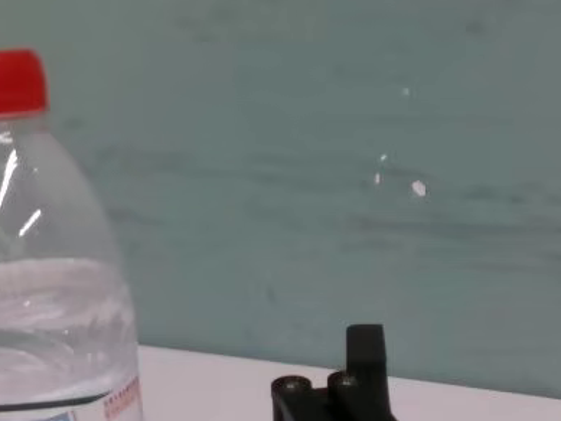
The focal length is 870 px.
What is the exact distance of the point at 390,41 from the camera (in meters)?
0.498

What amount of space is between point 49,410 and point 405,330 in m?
0.314

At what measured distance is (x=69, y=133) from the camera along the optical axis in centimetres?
62.2

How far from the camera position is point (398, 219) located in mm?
524

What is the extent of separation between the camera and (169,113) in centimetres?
58.0

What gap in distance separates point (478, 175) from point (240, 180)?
158mm

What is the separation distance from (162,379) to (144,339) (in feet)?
0.223

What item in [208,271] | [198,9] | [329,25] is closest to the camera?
[329,25]

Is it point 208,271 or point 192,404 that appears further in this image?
point 208,271

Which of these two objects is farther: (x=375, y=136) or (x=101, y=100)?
(x=101, y=100)

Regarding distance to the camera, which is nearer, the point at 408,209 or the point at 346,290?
the point at 408,209

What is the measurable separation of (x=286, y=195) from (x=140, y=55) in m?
0.133

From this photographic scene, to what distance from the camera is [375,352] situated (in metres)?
0.160

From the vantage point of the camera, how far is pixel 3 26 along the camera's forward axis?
2.046ft

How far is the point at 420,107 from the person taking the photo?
49.9 centimetres

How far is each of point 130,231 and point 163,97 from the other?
0.102 metres

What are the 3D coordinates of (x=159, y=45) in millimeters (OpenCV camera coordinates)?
(-77, -106, 569)

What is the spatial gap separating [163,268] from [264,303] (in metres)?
0.080

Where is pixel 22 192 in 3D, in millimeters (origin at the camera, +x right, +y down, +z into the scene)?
(-76, -5, 266)

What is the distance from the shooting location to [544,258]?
48.8 centimetres

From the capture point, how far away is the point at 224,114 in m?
0.561

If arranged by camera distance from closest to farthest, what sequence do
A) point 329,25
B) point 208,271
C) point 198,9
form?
point 329,25
point 198,9
point 208,271

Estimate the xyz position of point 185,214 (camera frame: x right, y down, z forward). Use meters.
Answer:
(-0.064, 0.002, 0.595)
